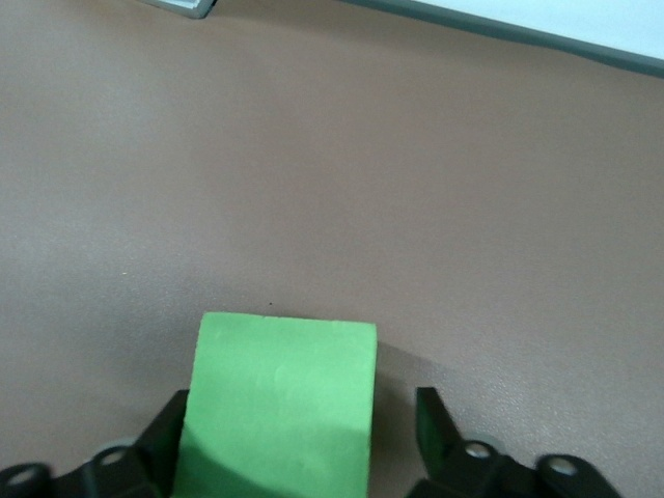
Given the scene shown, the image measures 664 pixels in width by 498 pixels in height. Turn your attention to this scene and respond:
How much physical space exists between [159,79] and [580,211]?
9.71 inches

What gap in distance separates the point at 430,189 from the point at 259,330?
11.8 cm

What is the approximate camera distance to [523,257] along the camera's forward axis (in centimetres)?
19.2

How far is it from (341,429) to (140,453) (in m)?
0.058

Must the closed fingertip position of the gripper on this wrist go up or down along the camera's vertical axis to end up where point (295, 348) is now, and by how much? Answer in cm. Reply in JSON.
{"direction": "up", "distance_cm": 2.8}

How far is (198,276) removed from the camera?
0.203 meters

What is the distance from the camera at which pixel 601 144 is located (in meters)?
0.206

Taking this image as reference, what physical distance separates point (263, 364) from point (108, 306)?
0.116 metres

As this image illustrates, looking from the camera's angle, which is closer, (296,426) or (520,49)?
(296,426)

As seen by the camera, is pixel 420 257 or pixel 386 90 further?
pixel 386 90

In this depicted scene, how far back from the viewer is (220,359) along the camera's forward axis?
13.2cm

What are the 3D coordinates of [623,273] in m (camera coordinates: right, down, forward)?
(0.135, 0.011, 0.187)

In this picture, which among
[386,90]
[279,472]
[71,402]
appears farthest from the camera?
[386,90]

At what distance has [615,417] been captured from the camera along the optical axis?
17.0cm

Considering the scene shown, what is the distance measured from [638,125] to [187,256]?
0.244 meters

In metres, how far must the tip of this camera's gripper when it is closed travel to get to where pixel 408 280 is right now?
0.071

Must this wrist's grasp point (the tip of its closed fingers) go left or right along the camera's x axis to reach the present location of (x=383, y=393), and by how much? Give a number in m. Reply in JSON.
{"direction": "right", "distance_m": 0.033}

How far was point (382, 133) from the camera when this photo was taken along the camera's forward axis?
21.8 centimetres

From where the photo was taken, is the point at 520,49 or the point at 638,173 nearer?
the point at 638,173

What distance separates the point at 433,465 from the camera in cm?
12.3

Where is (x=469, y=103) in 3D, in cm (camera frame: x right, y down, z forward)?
(7.4, -8.1, 21.9)

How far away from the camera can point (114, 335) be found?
0.647 feet

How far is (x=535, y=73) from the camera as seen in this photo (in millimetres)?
221

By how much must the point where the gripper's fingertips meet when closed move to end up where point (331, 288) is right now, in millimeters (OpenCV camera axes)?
(9, -41, 31)

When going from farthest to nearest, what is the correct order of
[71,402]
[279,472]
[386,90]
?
[386,90], [71,402], [279,472]

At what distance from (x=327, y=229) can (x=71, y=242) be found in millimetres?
138

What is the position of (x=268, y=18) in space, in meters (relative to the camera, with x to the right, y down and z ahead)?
(-0.041, -0.145, 0.248)
